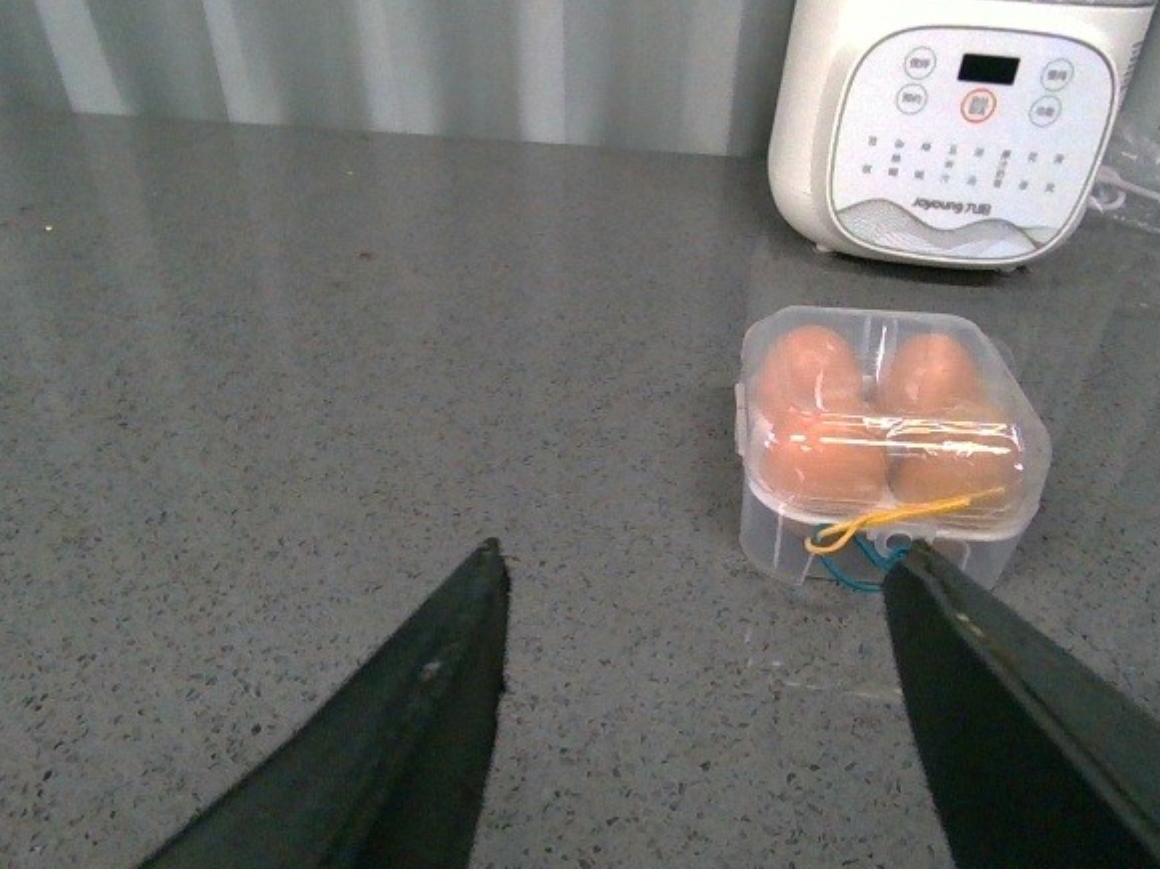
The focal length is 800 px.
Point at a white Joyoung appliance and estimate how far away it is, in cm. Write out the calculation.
Position in the image: (963, 50)
Edge pixels: (791, 39), (1121, 101)
Size in the image = √((1121 − 791)² + (101 − 39)²) = 336 px
Physical size ≈ 19.7 cm
Depth = focal length × physical size / size in the image = 800 × 19.7 / 336 = 46.9 cm
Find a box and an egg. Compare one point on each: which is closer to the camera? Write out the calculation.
Box: at (887, 430), depth ≈ 27.5 cm
Egg: at (931, 374), depth ≈ 30.6 cm
Compare the depths: 27.5 < 30.6
Answer: box
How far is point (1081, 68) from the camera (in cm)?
44.2
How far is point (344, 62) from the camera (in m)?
0.74
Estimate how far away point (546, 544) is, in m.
0.30
